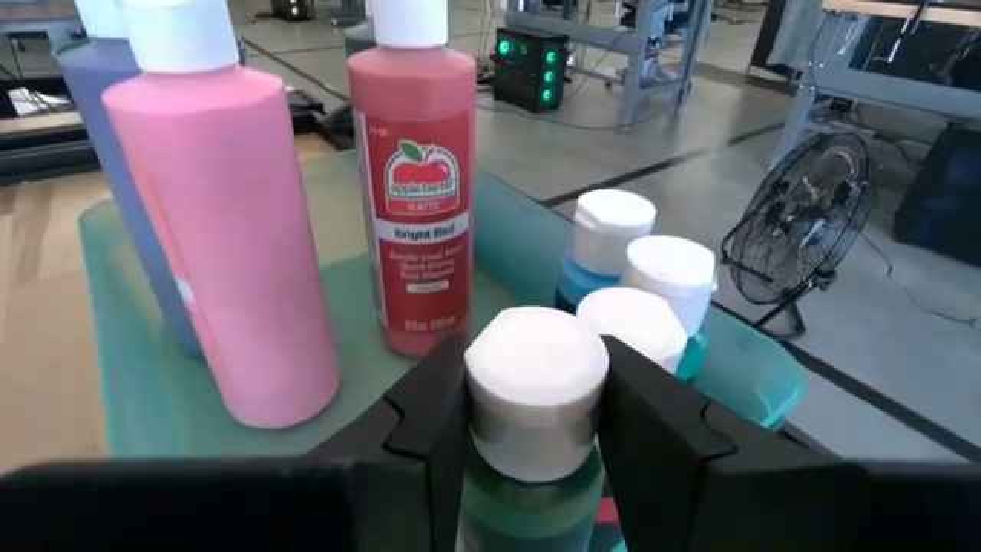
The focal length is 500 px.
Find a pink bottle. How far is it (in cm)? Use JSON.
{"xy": [200, 114], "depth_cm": 13.4}
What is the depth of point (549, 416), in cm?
8.4
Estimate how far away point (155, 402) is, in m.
0.214
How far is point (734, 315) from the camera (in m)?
1.591
